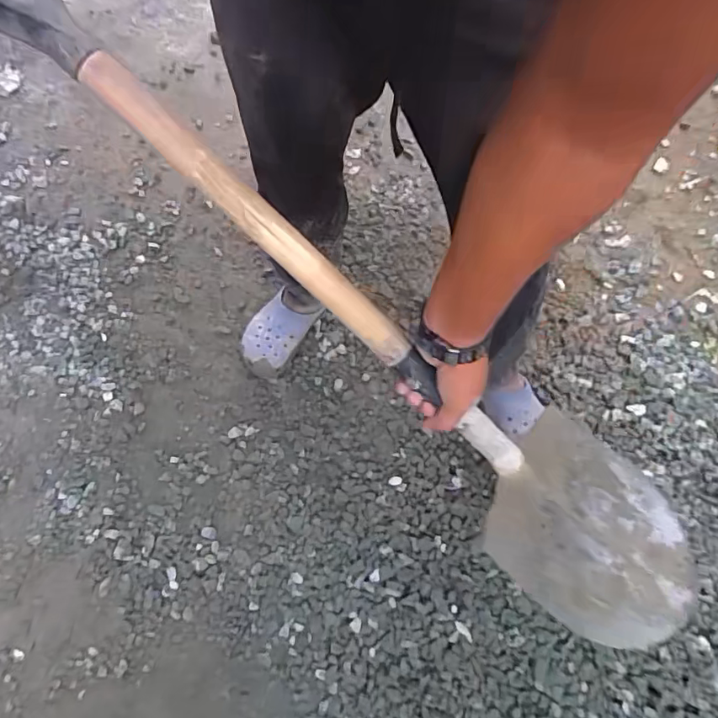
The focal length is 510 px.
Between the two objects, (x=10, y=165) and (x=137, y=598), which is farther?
(x=10, y=165)

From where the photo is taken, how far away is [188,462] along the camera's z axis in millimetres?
976

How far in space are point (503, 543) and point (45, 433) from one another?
863mm

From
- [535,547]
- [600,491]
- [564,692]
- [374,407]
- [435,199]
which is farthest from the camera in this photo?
[435,199]

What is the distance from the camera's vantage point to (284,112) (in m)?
0.569

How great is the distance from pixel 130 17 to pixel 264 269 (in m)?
0.782

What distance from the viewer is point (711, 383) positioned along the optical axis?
113.3cm

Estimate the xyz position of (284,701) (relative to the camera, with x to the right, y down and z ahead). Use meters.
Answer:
(-0.134, 0.585, 0.862)

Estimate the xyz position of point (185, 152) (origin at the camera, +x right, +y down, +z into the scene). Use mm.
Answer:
(-161, -189, 448)

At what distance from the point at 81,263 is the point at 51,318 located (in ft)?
0.463

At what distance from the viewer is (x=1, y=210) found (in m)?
1.086

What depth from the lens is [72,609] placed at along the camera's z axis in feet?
2.860

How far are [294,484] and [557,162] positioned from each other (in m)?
0.804

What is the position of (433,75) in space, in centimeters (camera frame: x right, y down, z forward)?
(8.2, -33.6, 61.7)

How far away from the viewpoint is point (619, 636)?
25.16 inches

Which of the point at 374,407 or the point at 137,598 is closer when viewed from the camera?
the point at 137,598

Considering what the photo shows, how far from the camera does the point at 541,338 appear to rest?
1175mm

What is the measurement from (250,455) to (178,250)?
49.8 centimetres

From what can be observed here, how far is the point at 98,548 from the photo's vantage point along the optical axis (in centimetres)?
90.6

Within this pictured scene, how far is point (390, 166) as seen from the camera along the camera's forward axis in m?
1.241

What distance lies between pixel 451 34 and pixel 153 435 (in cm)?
82.9

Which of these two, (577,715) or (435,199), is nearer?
(577,715)

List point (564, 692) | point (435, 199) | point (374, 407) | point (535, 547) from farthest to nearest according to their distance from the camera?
point (435, 199)
point (374, 407)
point (564, 692)
point (535, 547)
